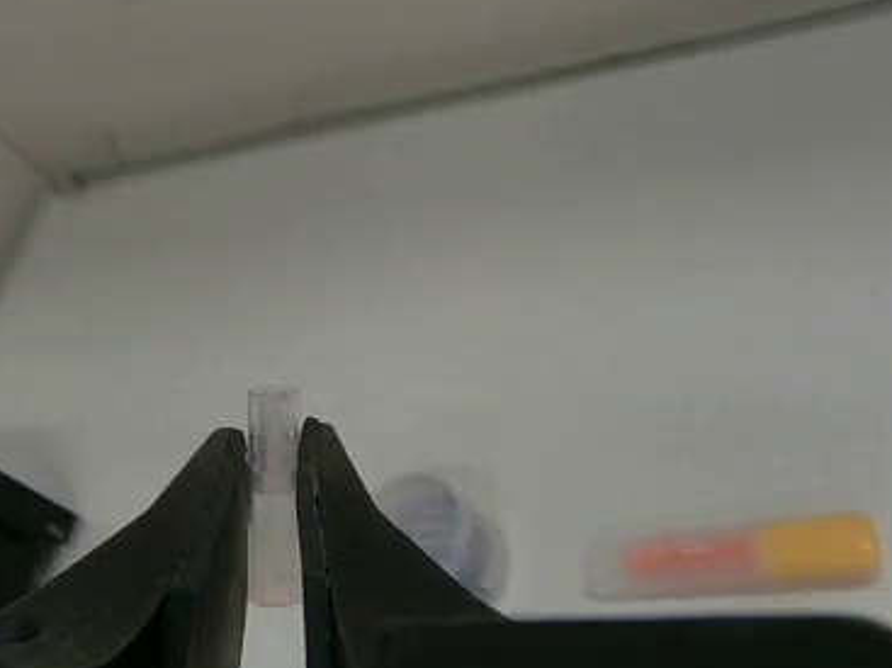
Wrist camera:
I'm about to grab the orange highlighter seen at (x=827, y=547). How wide is it? Answer in a sentence.
=> The real width of the orange highlighter seen at (x=827, y=547) is roughly 2.7 centimeters.
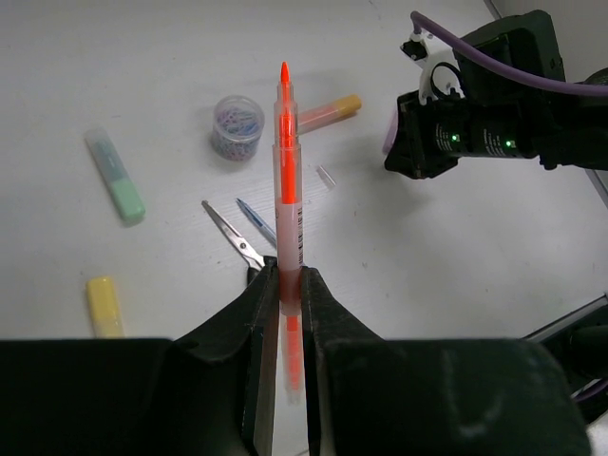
I'm about to grab the green highlighter seen at (x=127, y=201). How wide is it? Answer in a sentence.
=> The real width of the green highlighter seen at (x=127, y=201) is roughly 2.5 centimeters.
